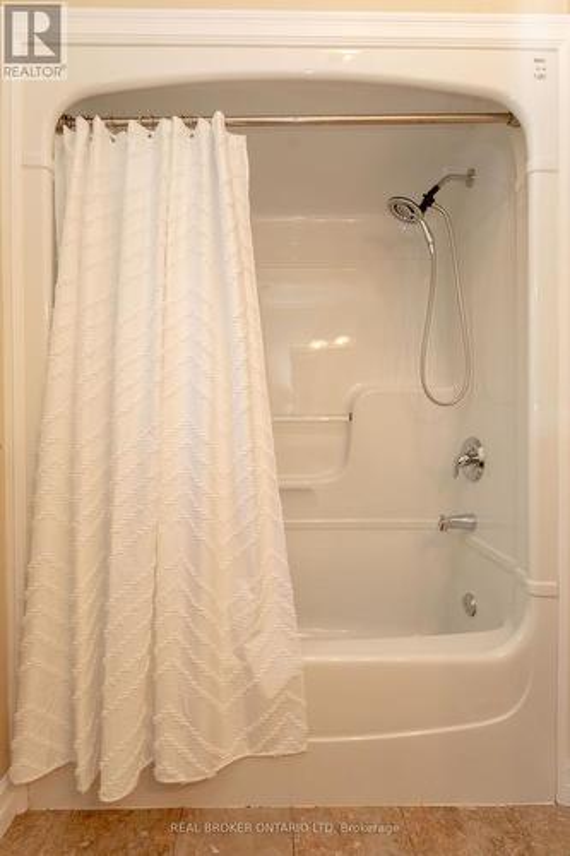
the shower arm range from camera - 7 feet
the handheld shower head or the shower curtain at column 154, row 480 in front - the shower curtain
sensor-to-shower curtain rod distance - 6 feet
